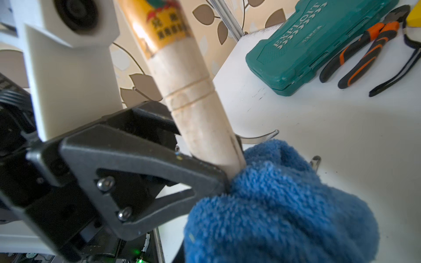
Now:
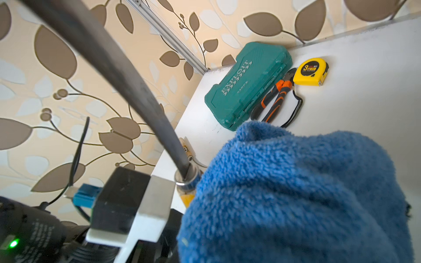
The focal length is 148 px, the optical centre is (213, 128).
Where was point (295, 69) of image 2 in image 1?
[407, 6]
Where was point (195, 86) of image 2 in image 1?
[228, 52]
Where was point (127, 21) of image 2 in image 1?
out of view
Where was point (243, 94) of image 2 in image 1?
[314, 41]
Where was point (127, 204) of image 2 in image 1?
moved
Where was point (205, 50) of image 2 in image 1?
[248, 4]
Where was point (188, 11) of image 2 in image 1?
out of view
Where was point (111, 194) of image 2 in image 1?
moved
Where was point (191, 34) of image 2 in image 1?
out of view
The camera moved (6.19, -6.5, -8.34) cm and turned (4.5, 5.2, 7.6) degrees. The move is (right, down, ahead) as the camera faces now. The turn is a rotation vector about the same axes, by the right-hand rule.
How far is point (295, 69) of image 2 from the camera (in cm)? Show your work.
In image 1: (407, 6)
Lens distortion: small, but non-square pixels can throw off triangulation
Estimated depth ≈ 36.0 cm
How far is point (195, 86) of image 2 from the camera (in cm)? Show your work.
In image 1: (228, 52)
Lens distortion: small, but non-square pixels can throw off triangulation
Estimated depth ≈ 83.1 cm
